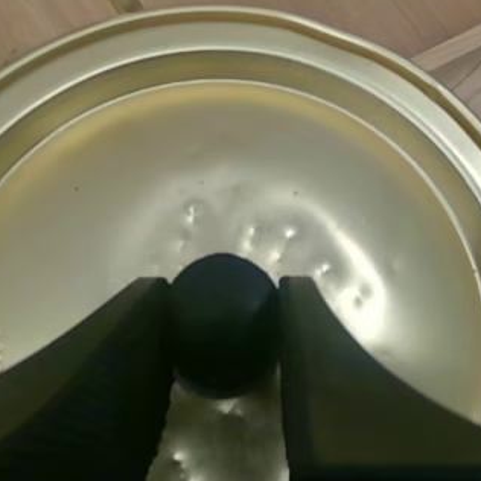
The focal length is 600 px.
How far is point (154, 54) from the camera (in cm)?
15.2
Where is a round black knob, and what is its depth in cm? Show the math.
Position in the image: (224, 315)
Edge pixels: (219, 253), (232, 397)
Size in the image = √((232 - 219)² + (397 - 253)²) = 145 px
True size ≈ 2.8 cm
Distance = focal length × true size / size in the image = 600 × 2.8 / 145 = 11.6 cm
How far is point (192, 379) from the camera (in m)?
0.116
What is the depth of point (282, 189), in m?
0.145
